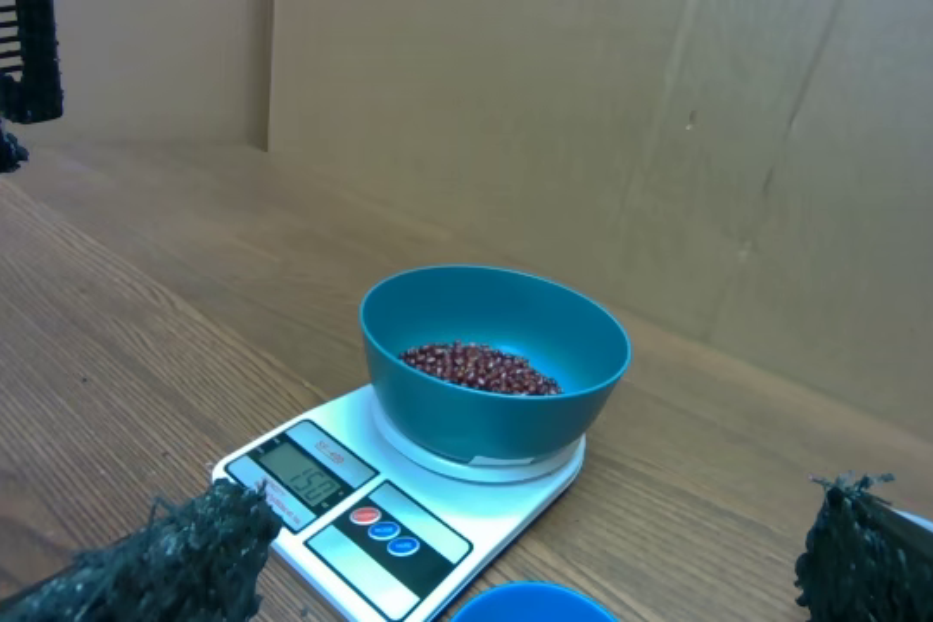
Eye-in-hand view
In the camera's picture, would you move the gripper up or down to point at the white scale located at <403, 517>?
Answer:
Down
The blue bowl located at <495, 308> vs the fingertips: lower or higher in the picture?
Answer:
Higher
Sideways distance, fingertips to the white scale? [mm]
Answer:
78 millimeters to the left
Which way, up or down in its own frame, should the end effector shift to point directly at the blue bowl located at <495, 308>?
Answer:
Down
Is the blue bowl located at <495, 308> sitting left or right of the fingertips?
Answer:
Left
